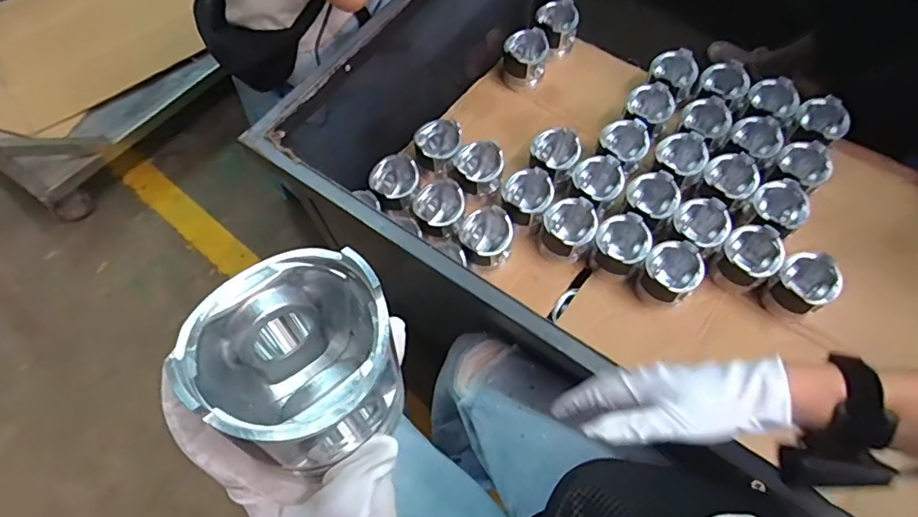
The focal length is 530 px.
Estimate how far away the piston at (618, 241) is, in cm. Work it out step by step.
Opposite edges: (622, 214), (622, 276)
Actual size: about 9.8 cm
Size in pixels = 276 - 214 = 62 px
Depth = focal length * actual size / size in pixels = 530 * 9.8 / 62 = 83.8 cm
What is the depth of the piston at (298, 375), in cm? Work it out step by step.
Opposite edges: (163, 363), (400, 363)
Actual size: about 10.5 cm
Size in pixels = 400 - 163 = 237 px
Depth = focal length * actual size / size in pixels = 530 * 10.5 / 237 = 23.5 cm
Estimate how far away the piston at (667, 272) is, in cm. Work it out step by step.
Opposite edges: (639, 274), (705, 273)
Actual size: about 10.0 cm
Size in pixels = sqrt((705 - 639)^2 + (274 - 273)^2) = 66 px
Depth = focal length * actual size / size in pixels = 530 * 10.0 / 66 = 80.3 cm
